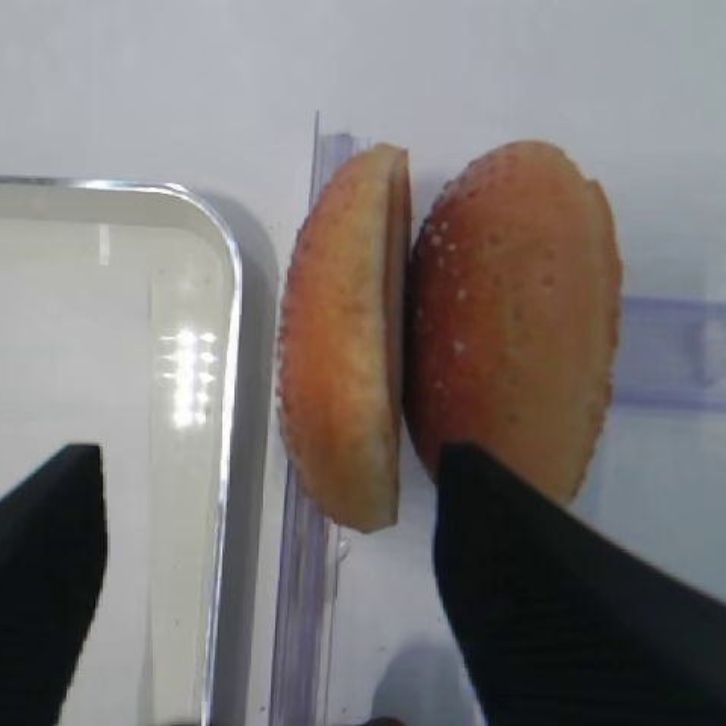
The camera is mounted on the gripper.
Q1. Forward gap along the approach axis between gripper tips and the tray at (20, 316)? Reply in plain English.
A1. About 13.8 centimeters along the axis.

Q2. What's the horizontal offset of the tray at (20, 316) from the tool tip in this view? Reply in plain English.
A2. Close to 8.6 centimeters to the left.

